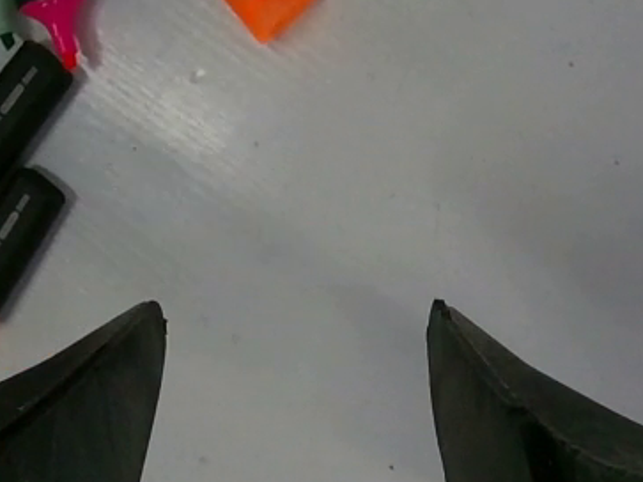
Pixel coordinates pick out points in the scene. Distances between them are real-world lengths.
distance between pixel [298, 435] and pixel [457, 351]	196 millimetres
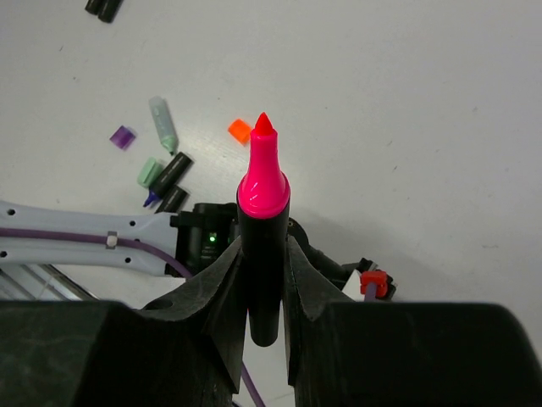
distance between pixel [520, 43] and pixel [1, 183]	834 millimetres
